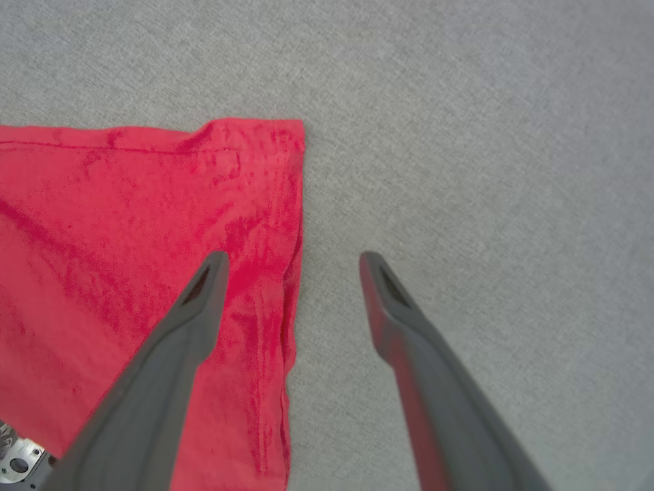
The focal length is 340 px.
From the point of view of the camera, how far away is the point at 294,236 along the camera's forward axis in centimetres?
19.8

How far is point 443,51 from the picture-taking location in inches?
8.21

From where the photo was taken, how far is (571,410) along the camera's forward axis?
0.827 ft

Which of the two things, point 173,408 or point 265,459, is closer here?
point 173,408

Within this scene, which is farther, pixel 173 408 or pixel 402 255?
pixel 402 255

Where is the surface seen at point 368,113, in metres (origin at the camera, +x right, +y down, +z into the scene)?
(0.025, -0.079, 0.202)

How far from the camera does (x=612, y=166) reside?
237 millimetres

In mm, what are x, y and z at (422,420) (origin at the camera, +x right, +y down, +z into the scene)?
(19, 35, 68)

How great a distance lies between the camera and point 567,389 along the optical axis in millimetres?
249

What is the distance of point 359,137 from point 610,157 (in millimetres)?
174

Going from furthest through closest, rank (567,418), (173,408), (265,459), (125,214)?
(567,418)
(265,459)
(125,214)
(173,408)

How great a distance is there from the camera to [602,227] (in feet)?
0.785

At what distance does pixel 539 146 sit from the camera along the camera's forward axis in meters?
0.225

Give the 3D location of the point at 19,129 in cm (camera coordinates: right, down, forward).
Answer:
(-18.1, -6.9, 17.1)

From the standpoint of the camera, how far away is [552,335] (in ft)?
0.791

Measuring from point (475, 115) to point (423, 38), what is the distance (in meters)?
0.057

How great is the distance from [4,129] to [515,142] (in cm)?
31.3

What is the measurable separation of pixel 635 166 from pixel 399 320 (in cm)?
25.9

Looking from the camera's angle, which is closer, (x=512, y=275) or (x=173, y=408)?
(x=173, y=408)

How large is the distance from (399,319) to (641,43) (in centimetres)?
30.1

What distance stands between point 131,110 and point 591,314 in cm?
32.8

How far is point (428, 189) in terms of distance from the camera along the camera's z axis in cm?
21.3

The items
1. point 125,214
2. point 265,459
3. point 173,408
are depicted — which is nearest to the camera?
point 173,408
